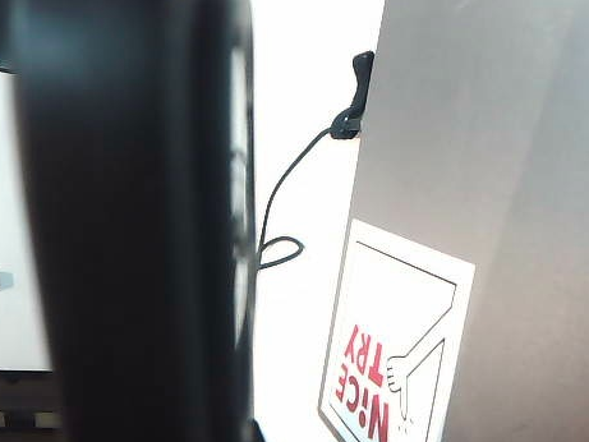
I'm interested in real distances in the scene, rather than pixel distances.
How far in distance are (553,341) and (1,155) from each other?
7.915 ft

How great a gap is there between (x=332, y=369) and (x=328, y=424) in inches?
0.98

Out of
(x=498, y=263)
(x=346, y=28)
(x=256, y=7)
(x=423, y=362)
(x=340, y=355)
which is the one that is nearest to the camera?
(x=498, y=263)

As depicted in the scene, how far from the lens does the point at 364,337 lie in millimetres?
242

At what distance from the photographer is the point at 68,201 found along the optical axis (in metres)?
0.049

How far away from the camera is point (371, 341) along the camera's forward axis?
9.32 inches

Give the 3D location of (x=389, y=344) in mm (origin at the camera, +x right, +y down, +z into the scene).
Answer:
(36, 47, 223)

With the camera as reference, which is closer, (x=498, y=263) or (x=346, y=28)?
(x=498, y=263)

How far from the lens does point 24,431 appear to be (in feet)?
15.306

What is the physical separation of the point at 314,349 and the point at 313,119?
15.5 cm

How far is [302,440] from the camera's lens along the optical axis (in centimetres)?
34.2

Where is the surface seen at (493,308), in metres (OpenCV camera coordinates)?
(0.058, 0.025, 0.171)

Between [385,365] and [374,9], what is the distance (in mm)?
200

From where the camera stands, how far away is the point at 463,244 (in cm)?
18.8

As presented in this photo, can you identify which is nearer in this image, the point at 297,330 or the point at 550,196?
the point at 550,196

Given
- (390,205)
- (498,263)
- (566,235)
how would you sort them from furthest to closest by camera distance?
1. (390,205)
2. (498,263)
3. (566,235)

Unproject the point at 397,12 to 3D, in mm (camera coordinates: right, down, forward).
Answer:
(44, -89, 249)

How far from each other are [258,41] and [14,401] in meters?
3.354

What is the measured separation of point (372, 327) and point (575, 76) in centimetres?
12.4

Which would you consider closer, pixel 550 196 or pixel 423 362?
pixel 550 196

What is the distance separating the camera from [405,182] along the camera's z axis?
0.226 meters

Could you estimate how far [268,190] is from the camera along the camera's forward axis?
18.78 inches

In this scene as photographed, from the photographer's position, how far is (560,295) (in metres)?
0.148
